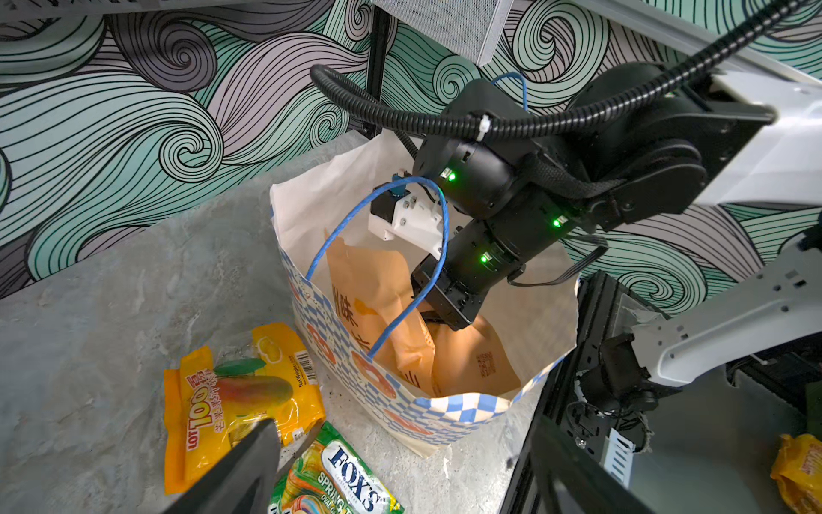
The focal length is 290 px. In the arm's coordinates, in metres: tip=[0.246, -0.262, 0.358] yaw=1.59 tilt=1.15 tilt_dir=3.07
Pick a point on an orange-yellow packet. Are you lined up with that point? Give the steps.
Orange-yellow packet: pixel (240, 401)
Spot straight below the gripper: (351, 490)
Gap right in the picture ≈ -0.137 m
Gap up in the picture ≈ 0.077 m
Picture right, in the arm's axes = (cos(yaw), sin(yaw)) = (cos(1.59), sin(1.59)) = (-0.019, 1.000)
Picture up, in the arm's axes = (-sin(yaw), cos(yaw)) = (-1.000, -0.019)
Move = gap right × picture right + gap up × picture up = -0.137 × (-0.019, 1.000) + 0.077 × (-1.000, -0.019) = (-0.074, -0.138) m
New position = tip + move = (0.246, -0.262) + (-0.074, -0.138) = (0.172, -0.400) m
Length of the move = √((-0.074)² + (-0.138)²) = 0.157 m
Lined up (within 0.02 m)? 0.157 ≥ 0.02, so no
